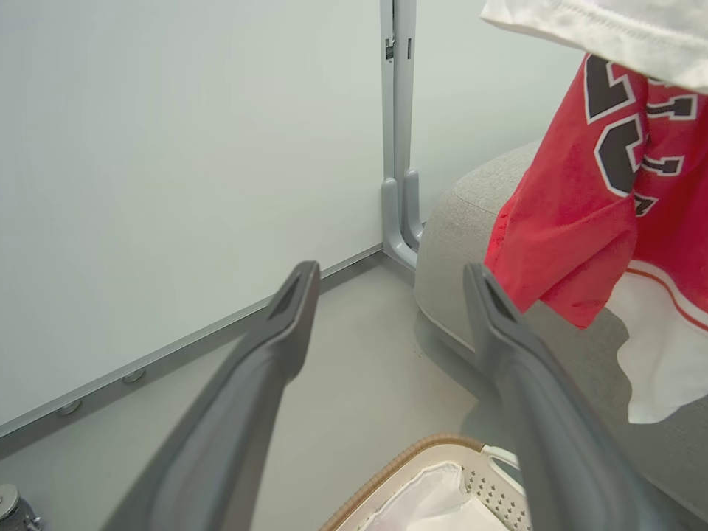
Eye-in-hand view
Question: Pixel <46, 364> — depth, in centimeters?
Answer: Depth: 56.4 centimeters.

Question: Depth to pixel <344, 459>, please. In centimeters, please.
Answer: Pixel <344, 459> sits about 51.0 centimeters away.

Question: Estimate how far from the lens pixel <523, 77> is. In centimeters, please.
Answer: About 91.6 centimeters from the camera.

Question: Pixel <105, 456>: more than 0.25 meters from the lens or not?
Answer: yes

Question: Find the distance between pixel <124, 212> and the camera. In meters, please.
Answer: 0.538 meters, roughly.

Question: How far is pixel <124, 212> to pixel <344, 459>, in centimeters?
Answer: Close to 47.6 centimeters.

